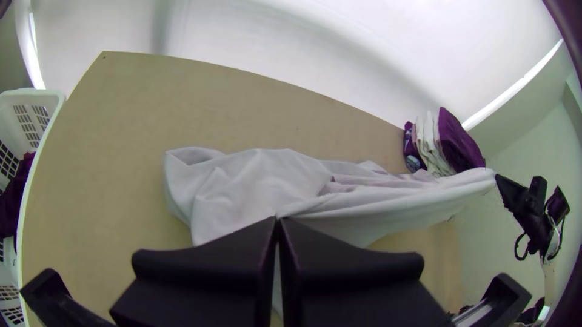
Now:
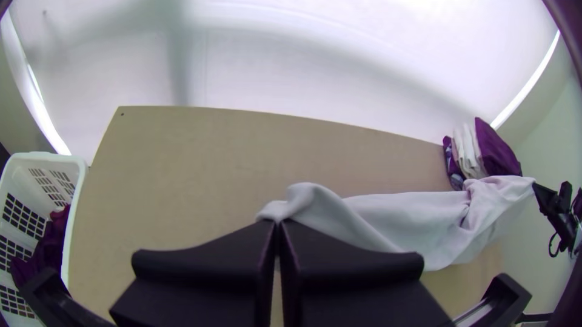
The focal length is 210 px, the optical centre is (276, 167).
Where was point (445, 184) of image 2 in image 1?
[400, 162]
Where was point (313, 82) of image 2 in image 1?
[277, 46]
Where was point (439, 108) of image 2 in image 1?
[404, 93]
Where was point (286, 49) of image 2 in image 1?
[256, 13]
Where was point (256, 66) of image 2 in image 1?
[227, 26]
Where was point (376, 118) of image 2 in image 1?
[337, 90]
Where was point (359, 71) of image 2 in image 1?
[323, 41]
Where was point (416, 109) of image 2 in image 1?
[379, 90]
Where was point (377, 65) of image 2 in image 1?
[341, 38]
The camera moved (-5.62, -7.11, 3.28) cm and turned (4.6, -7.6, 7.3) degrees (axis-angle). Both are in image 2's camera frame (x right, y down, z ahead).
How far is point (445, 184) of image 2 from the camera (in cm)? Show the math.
In image 1: (400, 162)
Lens distortion: too large to triangulate
Depth by eye ≈ 45.4 cm
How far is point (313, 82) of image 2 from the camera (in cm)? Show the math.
In image 1: (277, 46)
Lens distortion: too large to triangulate
Depth by eye ≈ 45.0 cm
